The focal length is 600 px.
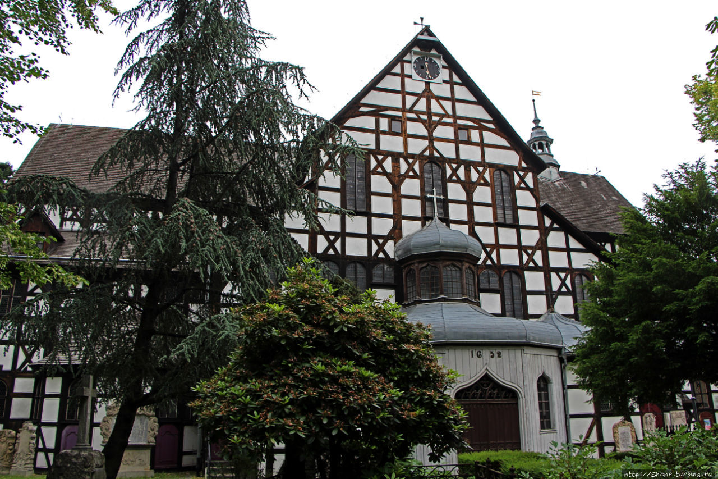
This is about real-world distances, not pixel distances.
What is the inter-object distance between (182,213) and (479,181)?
14.4 meters

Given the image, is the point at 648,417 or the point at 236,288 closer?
the point at 236,288

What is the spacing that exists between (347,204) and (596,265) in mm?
8460

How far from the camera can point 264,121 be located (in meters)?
11.1

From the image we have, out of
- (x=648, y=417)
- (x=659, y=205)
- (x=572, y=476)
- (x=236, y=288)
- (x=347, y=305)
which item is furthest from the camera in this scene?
(x=648, y=417)

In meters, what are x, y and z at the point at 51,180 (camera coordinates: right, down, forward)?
(-5.38, -1.03, 10.47)

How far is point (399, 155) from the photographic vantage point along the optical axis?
21.9 metres

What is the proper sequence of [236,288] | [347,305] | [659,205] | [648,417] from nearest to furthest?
[347,305]
[236,288]
[659,205]
[648,417]

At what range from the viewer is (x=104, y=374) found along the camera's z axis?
10.7 metres

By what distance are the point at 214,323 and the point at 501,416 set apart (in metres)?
8.74

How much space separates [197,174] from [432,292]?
9.51m

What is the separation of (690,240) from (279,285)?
1201 centimetres

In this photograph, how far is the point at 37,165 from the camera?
21.6 metres

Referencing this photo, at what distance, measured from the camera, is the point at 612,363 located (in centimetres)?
1706

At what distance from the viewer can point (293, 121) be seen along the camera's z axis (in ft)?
37.8

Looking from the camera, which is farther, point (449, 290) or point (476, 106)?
point (476, 106)

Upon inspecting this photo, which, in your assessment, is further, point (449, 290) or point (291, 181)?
point (449, 290)

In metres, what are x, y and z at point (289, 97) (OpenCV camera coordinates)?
(-1.38, -2.82, 11.91)

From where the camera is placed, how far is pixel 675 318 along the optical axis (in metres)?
16.2

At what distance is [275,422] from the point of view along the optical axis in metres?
7.73

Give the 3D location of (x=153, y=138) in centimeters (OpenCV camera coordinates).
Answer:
(-398, -196, 1159)

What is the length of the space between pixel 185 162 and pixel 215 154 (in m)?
0.67

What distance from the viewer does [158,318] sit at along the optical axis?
11961 millimetres
